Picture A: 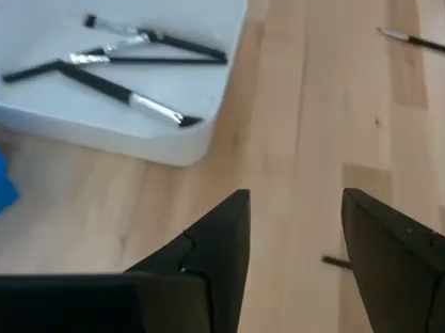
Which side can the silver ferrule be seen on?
left
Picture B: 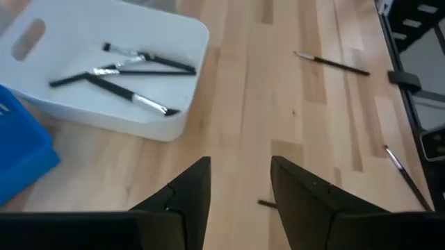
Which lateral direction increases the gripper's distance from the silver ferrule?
right
